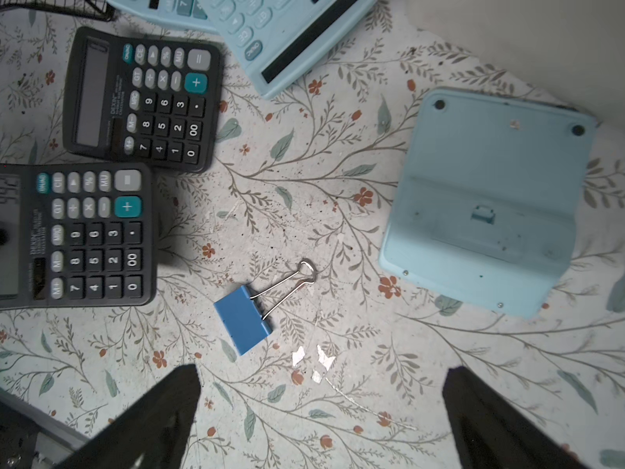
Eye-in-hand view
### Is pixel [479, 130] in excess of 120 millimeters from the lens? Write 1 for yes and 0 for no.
1

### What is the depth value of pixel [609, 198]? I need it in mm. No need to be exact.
183 millimeters.

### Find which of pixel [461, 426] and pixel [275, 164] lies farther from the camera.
Pixel [275, 164].

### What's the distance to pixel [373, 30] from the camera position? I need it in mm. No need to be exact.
230 millimeters.

